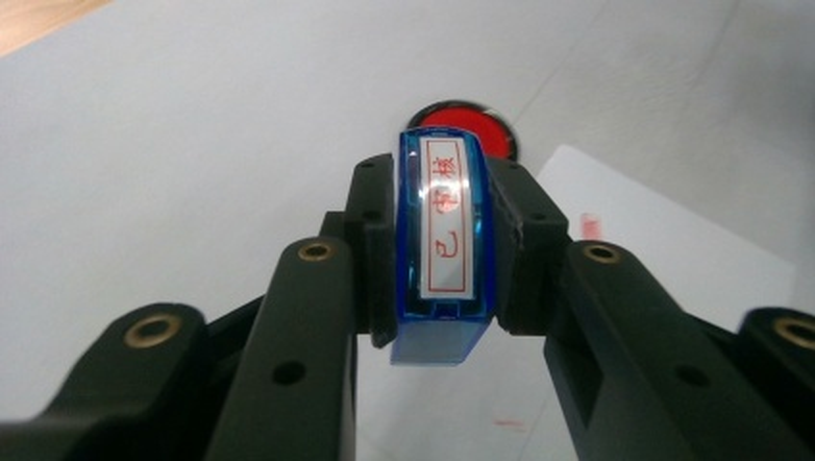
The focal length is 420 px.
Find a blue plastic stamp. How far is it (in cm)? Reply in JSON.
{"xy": [444, 260], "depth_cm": 8.3}
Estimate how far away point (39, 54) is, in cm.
27.6
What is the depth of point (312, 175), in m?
0.243
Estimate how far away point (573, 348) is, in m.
0.078
